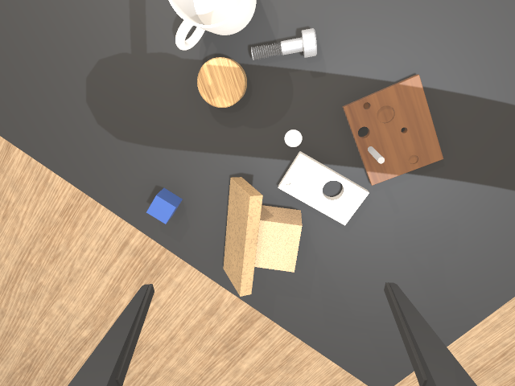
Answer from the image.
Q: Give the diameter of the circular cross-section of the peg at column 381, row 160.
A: 0.008 m.
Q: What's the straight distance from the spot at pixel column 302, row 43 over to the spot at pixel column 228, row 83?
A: 0.099 m.
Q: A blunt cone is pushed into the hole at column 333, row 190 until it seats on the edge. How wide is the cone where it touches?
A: 0.029 m.
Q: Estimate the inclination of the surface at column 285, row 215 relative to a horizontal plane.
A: 90 degrees.
